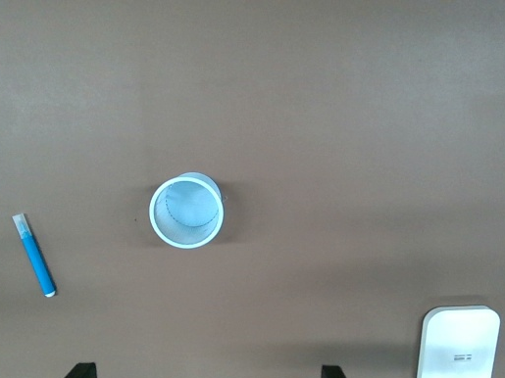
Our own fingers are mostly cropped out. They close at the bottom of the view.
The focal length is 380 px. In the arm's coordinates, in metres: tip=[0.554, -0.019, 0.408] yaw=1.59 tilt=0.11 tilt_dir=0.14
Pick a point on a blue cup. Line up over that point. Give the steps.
Blue cup: at (186, 212)
Spot straight below the gripper: (224, 215)
Gap right in the image ~ -0.055 m
Gap up in the image ~ 0.007 m
Image right, in the arm's axes = (cos(yaw), sin(yaw)) = (cos(1.59), sin(1.59)) = (-0.019, 1.000)
Image up, in the arm's axes = (-sin(yaw), cos(yaw)) = (-1.000, -0.019)
Move = gap right * image right + gap up * image up = -0.055 * (-0.019, 1.000) + 0.007 * (-1.000, -0.019) = (-0.006, -0.055) m
New position = tip + move = (0.554, -0.019) + (-0.006, -0.055) = (0.548, -0.074) m
Length of the move = sqrt((-0.006)**2 + (-0.055)**2) = 0.055 m
Already lined up (within 0.02 m)? 0.055 >= 0.02, so no
